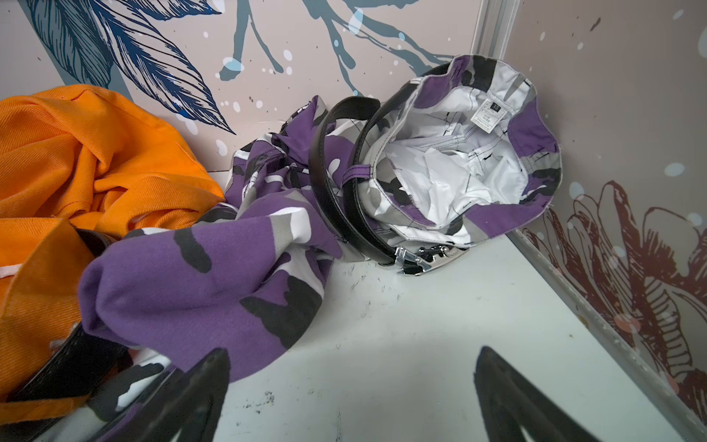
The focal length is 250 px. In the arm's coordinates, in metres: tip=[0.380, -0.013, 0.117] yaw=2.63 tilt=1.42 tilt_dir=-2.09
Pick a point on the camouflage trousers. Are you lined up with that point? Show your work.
Camouflage trousers: pixel (199, 276)
Going straight down, the gripper lands: below the picture
Error right in the picture ~ -0.086 m
Error up in the picture ~ 0.048 m
Picture right, in the arm's axes = (cos(yaw), sin(yaw)) = (cos(2.63), sin(2.63)) = (-0.872, 0.490)
Picture up, in the arm's axes = (-sin(yaw), cos(yaw)) = (-0.490, -0.872)
Move = error right * picture right + error up * picture up = -0.086 * (-0.872, 0.490) + 0.048 * (-0.490, -0.872) = (0.051, -0.084) m
Goal = tip + move = (0.380, -0.013) + (0.051, -0.084) = (0.431, -0.097) m
Distance to move = sqrt(0.051**2 + (-0.084)**2) = 0.098 m
Lined up (within 0.02 m)? 0.098 >= 0.02, so no
